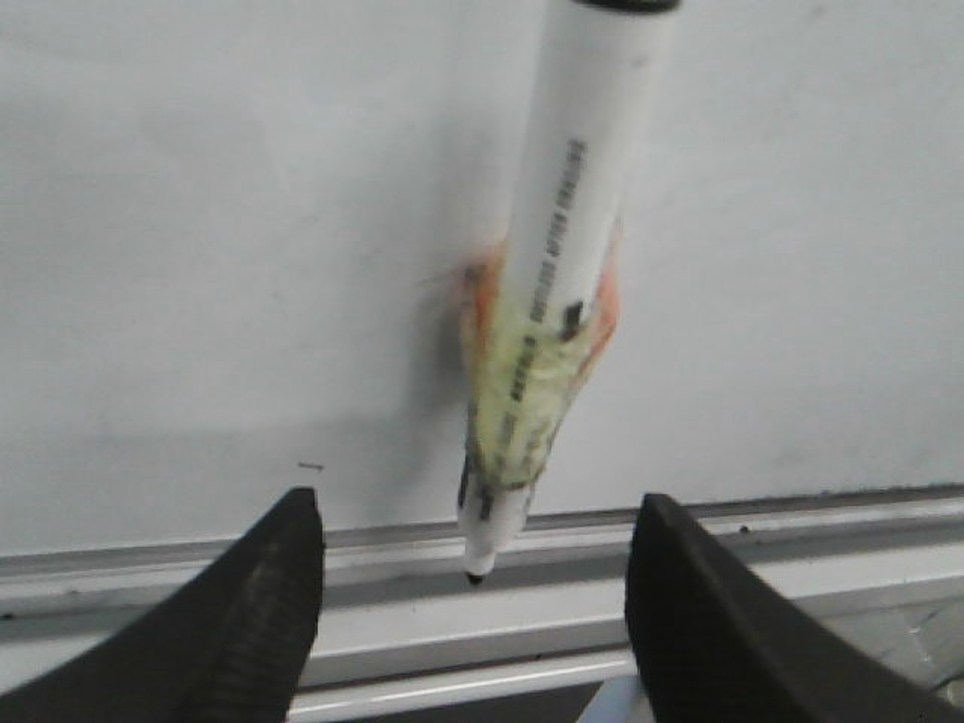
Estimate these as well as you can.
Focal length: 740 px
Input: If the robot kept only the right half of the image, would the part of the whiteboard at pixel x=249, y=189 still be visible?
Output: No.
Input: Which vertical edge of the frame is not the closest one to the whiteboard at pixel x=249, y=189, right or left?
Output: Right.
